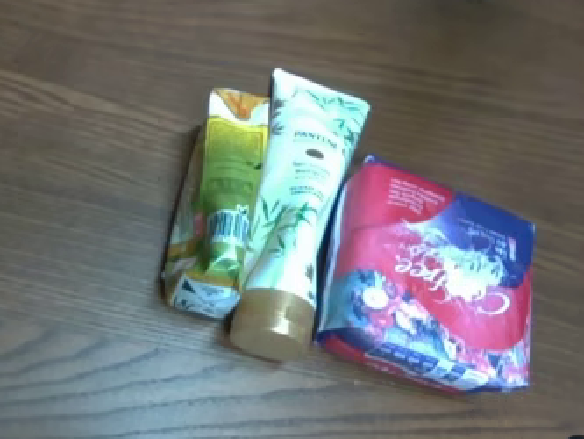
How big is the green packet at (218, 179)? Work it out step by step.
Actual size: about 13.8 cm
Edge pixels: (195, 312), (234, 92)
Size in pixels = sqrt((234 - 195)^2 + (312 - 92)^2) = 223 px
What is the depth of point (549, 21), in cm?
54.1
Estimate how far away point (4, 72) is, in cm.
37.3
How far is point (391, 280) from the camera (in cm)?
34.0
